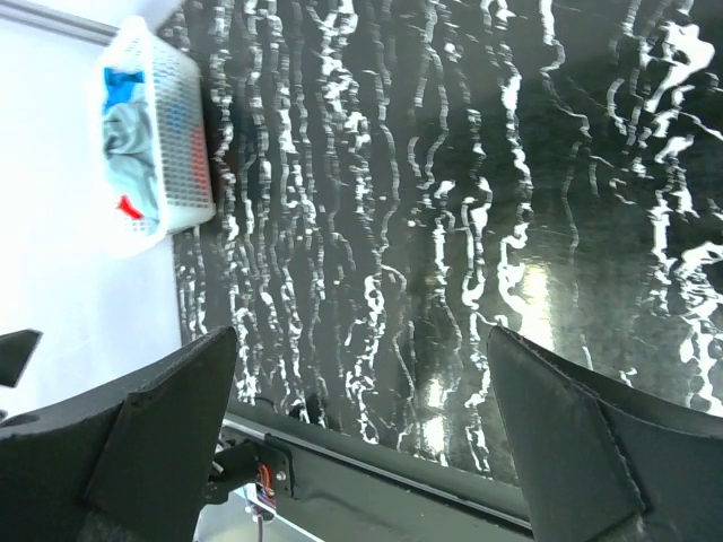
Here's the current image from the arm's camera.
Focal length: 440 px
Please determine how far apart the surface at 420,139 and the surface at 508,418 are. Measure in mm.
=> 372
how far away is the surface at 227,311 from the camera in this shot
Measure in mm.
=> 748
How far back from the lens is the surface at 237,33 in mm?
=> 665
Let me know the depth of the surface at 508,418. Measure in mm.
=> 128
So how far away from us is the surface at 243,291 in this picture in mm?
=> 709
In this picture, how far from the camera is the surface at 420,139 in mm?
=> 452
